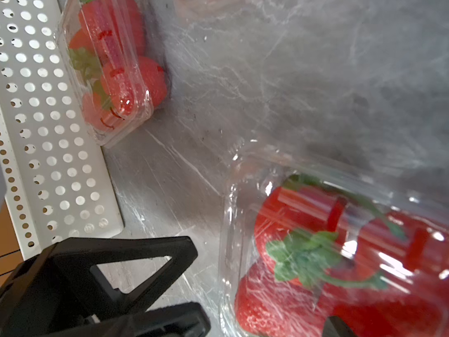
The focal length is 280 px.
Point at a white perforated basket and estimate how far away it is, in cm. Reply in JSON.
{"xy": [60, 192], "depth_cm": 28.4}
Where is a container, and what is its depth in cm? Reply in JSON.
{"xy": [338, 245], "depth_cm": 10.0}
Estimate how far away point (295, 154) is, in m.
0.138
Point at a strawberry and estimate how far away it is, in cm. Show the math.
Pixel: (275, 305)
Edges: (238, 287), (311, 332)
Apparent size = sqrt((311 - 238)^2 + (332 - 287)^2) = 86 px
Actual size: about 3.9 cm
Distance from the camera = focal length * actual size / apparent size = 280 * 3.9 / 86 = 12.7 cm
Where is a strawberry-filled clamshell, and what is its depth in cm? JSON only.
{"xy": [112, 58], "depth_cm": 17.4}
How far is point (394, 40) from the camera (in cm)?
9.8
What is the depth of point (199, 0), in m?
0.162
